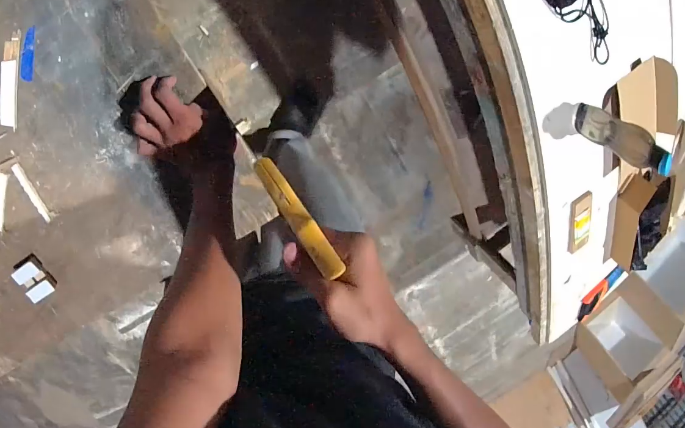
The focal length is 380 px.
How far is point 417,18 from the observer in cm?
116.2

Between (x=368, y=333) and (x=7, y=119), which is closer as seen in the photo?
(x=368, y=333)

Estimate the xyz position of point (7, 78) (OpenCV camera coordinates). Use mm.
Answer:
(-424, -187, 322)

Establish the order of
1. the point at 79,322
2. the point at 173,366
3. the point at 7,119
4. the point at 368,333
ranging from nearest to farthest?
the point at 173,366 → the point at 368,333 → the point at 7,119 → the point at 79,322

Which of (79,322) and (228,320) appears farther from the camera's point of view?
(79,322)

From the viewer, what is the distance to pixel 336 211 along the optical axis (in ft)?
2.306

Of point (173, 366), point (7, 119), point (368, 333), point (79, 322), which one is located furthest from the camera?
point (79, 322)

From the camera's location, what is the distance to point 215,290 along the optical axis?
30.7 cm

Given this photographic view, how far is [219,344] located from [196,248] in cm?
11.1

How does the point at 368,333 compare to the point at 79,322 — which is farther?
the point at 79,322

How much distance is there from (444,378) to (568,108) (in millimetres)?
637

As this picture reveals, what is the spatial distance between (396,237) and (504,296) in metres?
0.887

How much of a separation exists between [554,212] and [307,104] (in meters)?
0.841

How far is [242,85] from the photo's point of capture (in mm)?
1117

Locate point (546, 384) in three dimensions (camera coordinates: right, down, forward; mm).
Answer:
(1652, 1271, 2415)

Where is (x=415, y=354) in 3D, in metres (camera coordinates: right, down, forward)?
(0.067, 0.121, 0.311)

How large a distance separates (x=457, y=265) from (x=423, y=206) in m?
0.397

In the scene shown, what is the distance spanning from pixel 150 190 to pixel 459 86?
127.9 centimetres

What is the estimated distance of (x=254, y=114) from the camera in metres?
1.168

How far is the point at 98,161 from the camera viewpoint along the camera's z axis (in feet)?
1.412

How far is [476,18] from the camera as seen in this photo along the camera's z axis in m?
0.577

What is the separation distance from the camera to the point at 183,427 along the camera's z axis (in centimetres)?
19.6

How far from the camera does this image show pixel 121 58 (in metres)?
0.385
